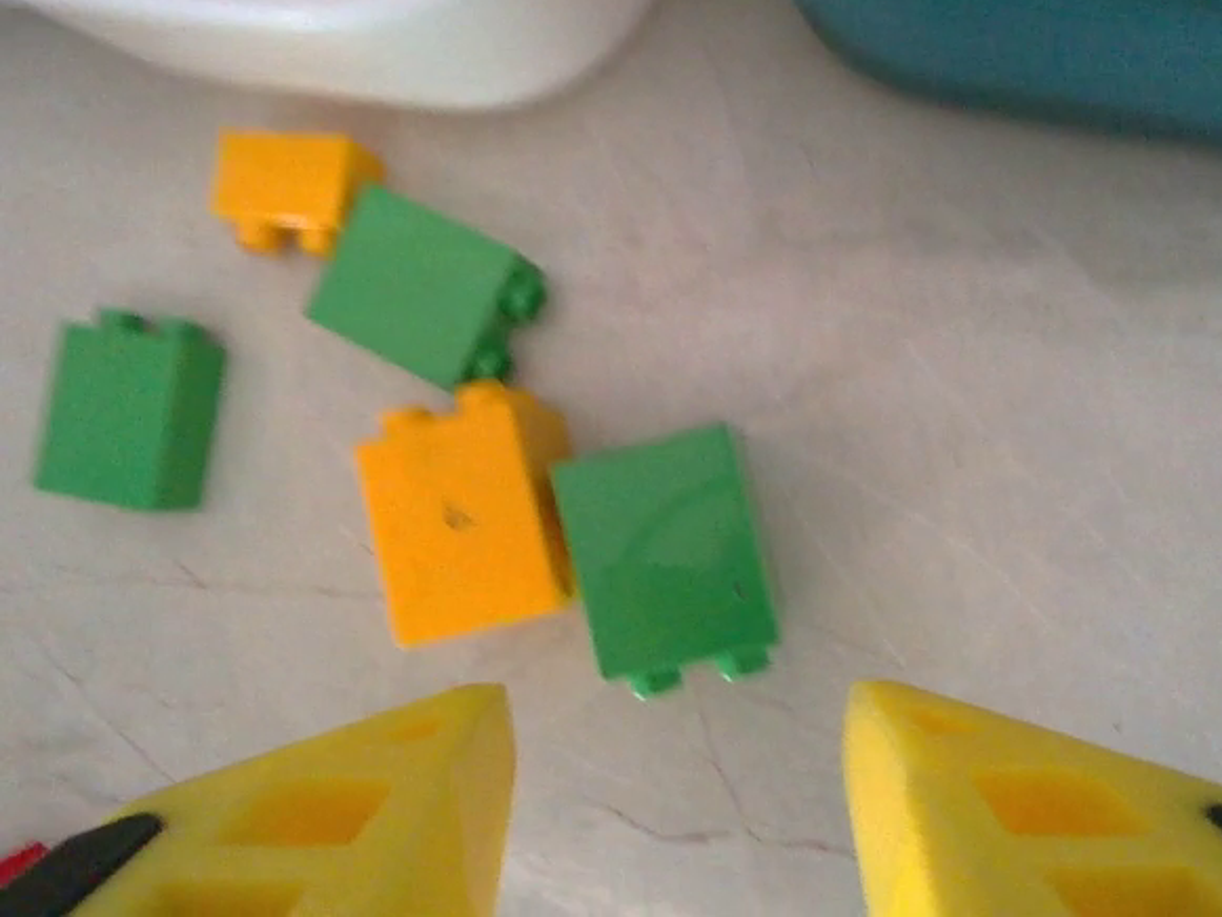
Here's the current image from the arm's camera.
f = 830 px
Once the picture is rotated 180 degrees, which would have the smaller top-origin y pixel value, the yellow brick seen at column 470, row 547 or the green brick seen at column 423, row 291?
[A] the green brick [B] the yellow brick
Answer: B
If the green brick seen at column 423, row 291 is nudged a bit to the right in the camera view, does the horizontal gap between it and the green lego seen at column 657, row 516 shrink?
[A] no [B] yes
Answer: B
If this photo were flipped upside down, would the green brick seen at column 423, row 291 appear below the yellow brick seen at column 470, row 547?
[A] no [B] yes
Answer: B
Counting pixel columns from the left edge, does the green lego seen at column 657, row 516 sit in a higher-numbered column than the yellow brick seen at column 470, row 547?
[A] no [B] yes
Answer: B
